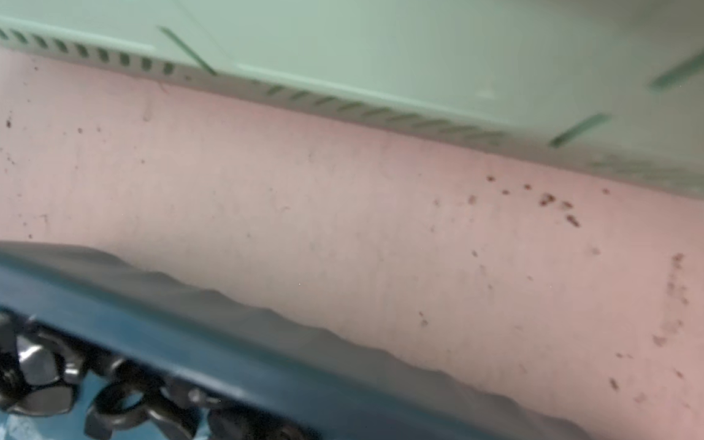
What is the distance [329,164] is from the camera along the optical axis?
0.116m

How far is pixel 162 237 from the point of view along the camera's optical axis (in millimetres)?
121

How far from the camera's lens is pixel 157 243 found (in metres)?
0.121

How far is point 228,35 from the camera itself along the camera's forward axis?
7.7 cm

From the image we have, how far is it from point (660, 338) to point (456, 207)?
0.195 ft

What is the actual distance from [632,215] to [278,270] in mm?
94

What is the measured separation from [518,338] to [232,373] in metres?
0.085

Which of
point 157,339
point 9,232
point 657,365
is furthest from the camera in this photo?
point 9,232

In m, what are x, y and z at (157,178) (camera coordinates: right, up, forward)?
(-0.058, 0.011, 0.122)

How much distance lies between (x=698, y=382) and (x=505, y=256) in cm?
5.5

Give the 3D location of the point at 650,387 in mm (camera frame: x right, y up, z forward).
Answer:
(76, -40, 106)

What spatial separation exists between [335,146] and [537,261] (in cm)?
6.1

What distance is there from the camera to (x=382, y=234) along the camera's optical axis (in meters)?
0.114

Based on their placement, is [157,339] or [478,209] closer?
[157,339]

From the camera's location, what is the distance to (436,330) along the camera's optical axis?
112 millimetres

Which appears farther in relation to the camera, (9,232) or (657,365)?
(9,232)

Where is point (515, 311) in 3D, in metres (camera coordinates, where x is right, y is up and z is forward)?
(0.043, -0.023, 0.110)

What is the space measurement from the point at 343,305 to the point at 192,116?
6.7 cm

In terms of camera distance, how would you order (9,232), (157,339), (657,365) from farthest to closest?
1. (9,232)
2. (657,365)
3. (157,339)

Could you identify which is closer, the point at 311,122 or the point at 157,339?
the point at 157,339

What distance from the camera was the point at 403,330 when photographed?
113 millimetres

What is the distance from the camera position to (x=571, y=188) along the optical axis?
0.358 ft

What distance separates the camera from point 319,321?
11.5 centimetres
